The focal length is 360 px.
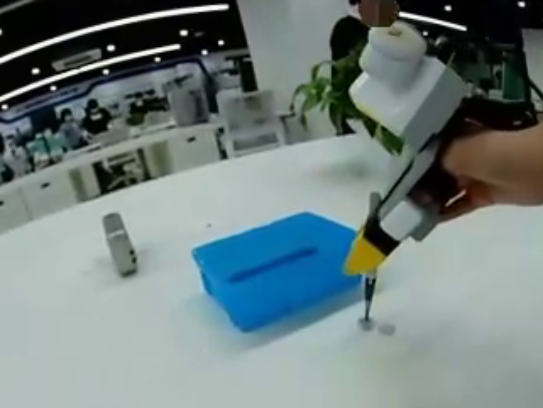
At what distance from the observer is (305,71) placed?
322.1cm

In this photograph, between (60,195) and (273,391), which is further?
(60,195)

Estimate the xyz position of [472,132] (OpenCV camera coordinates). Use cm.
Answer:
(14.0, -5.5, 21.6)

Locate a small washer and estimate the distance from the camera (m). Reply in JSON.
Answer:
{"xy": [383, 329], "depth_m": 0.310}

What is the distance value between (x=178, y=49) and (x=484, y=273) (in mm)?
5608

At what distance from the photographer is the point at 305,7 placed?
2.92m

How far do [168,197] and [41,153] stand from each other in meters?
4.93

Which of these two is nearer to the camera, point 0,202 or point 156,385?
point 156,385

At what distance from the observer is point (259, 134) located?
3.07 metres

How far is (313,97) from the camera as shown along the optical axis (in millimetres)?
772

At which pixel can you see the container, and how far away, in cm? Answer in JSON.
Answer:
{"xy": [279, 268], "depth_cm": 43.5}

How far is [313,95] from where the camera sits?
772 mm

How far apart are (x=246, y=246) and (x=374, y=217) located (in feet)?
0.65

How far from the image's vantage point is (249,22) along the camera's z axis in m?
3.69

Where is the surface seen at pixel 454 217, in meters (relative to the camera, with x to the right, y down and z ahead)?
(0.164, 0.003, 0.290)

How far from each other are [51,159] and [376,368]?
556.2 centimetres

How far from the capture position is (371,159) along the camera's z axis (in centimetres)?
95.8

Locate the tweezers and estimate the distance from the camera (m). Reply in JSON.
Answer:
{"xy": [369, 295], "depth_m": 0.313}

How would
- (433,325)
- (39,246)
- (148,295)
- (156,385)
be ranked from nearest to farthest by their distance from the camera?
(156,385)
(433,325)
(148,295)
(39,246)

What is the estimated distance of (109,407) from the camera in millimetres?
239
